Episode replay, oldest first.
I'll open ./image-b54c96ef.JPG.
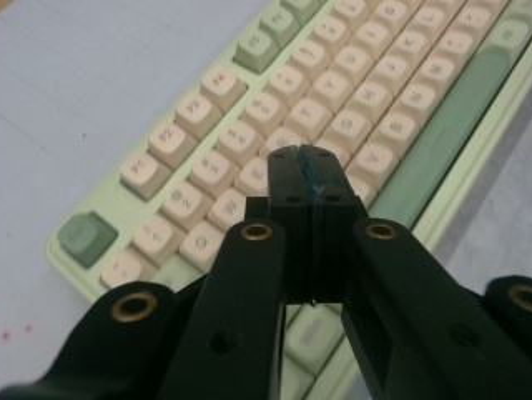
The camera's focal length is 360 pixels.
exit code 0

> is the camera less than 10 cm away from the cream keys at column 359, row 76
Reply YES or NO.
NO
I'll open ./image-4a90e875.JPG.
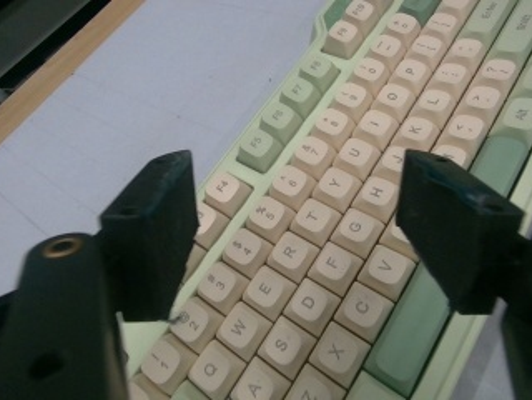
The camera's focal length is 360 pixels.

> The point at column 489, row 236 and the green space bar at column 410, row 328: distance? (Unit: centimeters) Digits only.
7.0
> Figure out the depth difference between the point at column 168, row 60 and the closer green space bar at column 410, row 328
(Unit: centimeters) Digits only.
17.9
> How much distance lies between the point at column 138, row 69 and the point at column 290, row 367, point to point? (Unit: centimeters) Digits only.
28.0
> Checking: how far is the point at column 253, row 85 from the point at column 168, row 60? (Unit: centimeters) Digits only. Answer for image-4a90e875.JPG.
9.4
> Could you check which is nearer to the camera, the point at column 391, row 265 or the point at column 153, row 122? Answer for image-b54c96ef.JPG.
point at column 391, row 265
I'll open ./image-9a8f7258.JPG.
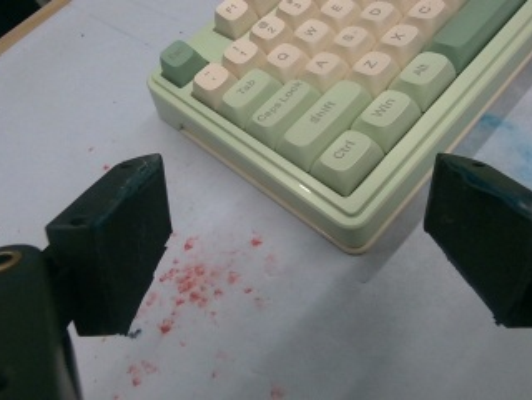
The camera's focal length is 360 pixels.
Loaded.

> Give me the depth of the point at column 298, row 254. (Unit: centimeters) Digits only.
14.6
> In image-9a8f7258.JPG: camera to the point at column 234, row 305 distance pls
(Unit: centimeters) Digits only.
14.3
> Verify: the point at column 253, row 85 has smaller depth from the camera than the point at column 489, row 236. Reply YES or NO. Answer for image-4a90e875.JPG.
NO
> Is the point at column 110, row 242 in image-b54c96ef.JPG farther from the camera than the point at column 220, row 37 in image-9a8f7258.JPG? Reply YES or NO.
NO
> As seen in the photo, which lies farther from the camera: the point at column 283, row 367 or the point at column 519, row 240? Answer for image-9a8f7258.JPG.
point at column 283, row 367
